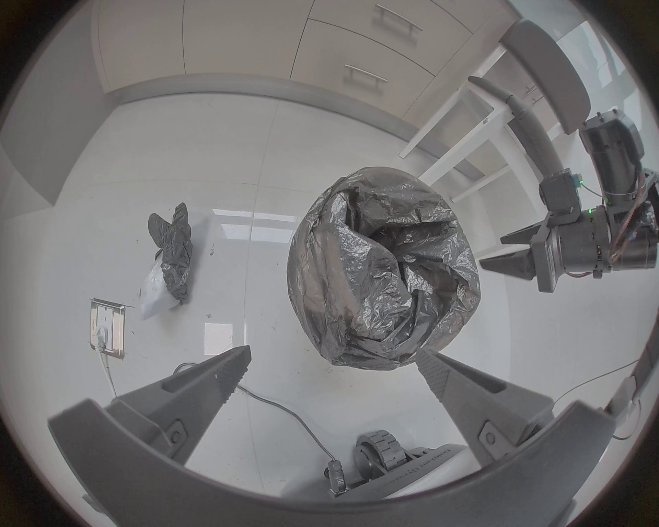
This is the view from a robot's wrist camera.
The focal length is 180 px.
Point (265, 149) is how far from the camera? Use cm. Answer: Somewhere near 44.6 cm.
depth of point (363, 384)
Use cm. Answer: Maybe 37.1 cm.
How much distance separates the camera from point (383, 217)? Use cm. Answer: It's about 20.6 cm away.
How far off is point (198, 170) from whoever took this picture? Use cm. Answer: 36.4 cm, roughly.
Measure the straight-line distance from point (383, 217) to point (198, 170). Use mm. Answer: Approximately 472 mm.
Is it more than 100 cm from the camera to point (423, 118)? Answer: no
